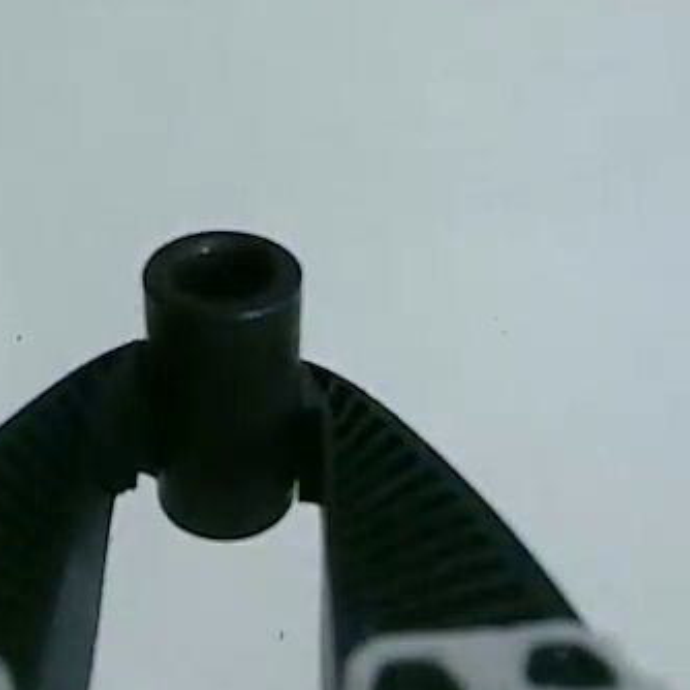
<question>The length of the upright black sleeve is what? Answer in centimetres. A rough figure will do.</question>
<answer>4 centimetres</answer>
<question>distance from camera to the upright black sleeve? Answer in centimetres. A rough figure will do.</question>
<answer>12 centimetres</answer>
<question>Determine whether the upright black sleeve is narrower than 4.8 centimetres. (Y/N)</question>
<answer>Y</answer>
